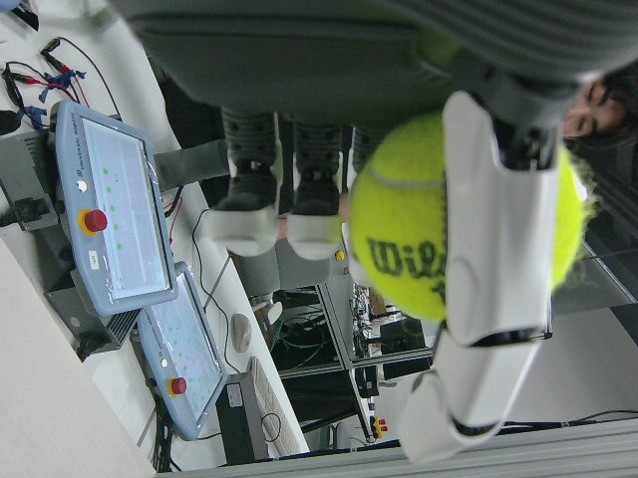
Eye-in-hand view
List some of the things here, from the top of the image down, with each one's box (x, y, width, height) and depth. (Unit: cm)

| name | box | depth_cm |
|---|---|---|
| tablet with red button | [54, 102, 122, 215] | 68.1 |
| tablet with red button | [138, 262, 90, 178] | 90.8 |
| white computer mouse | [231, 314, 20, 39] | 126.8 |
| keyboard | [249, 357, 52, 99] | 133.0 |

